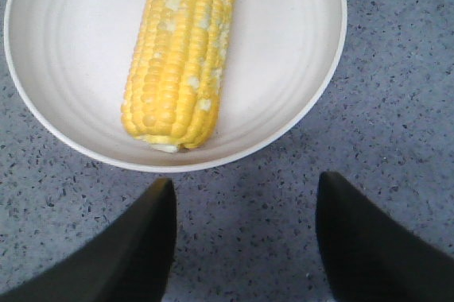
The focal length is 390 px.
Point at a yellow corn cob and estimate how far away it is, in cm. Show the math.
Position in the image: (170, 106)
Opposite edges: (140, 31), (228, 43)
Apparent size = sqrt((228 - 140)^2 + (43 - 31)^2) = 89 px
Real size: about 4.4 cm
Depth = focal length * real size / apparent size = 390 * 4.4 / 89 = 19.3 cm
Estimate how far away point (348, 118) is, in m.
0.229
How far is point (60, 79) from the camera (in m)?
0.226
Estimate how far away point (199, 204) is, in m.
0.211
